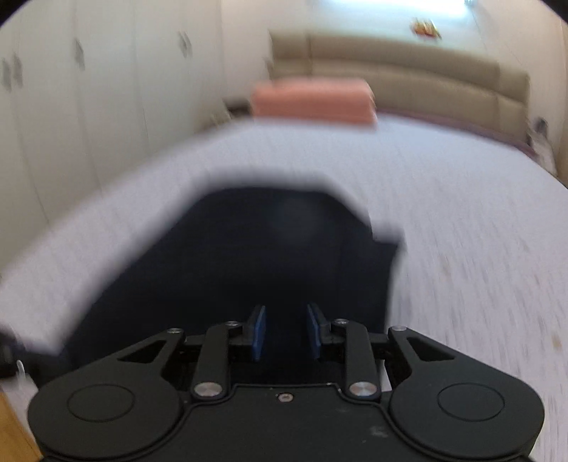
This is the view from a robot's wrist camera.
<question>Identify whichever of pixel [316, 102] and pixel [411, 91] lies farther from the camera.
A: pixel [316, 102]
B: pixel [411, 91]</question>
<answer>B</answer>
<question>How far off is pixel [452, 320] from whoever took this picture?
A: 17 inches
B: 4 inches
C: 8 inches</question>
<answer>C</answer>
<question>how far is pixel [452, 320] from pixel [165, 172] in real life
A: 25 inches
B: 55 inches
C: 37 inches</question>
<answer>A</answer>
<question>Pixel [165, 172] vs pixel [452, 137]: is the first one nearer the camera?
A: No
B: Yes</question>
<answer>B</answer>
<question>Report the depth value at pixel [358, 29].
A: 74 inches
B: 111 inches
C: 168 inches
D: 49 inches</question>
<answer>D</answer>
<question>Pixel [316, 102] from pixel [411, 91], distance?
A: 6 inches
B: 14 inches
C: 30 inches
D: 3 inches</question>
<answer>C</answer>
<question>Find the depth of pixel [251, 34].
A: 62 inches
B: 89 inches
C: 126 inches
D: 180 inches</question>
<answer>A</answer>
